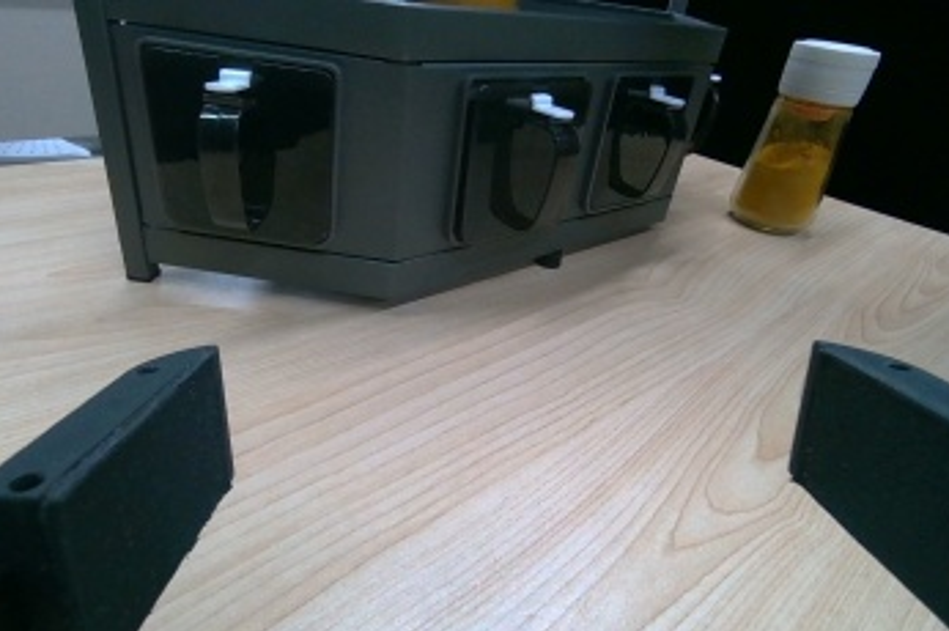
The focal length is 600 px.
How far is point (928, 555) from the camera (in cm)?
7.6
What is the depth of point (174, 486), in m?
0.079
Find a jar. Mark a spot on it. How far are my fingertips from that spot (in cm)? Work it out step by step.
Where the fingertips would meet: at (498, 370), depth ≈ 11.4 cm
Jar: at (807, 133), depth ≈ 48.2 cm
Forward = object depth - fingertip depth = 48.2 - 11.4 = 36.8 cm
Right of the fingertips ≈ 28.4 cm
Down from the fingertips ≈ -16.9 cm
Total distance = √(forward² + right² + down²) = √(36.8² + 28.4² + (-16.9)²) = 49.5 cm
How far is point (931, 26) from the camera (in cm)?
81.5
